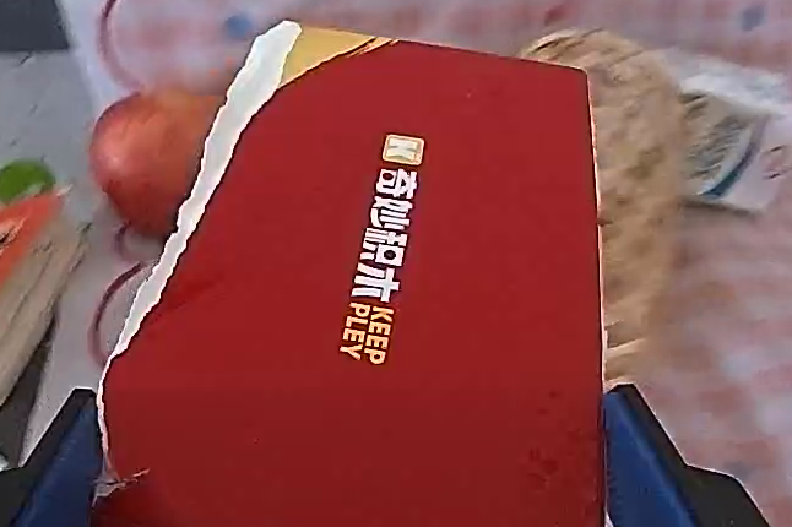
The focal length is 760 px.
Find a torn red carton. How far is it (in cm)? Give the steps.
Location: (352, 396)
Endpoints: (115, 349), (598, 421)
Size in the image = √((598 - 115)² + (421 - 349)²) = 488 px
Real size ≈ 7.7 cm
Depth = focal length · real size / size in the image = 760 · 7.7 / 488 = 12.0 cm
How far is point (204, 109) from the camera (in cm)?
35.0
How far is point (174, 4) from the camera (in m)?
0.346
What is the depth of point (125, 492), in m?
0.101
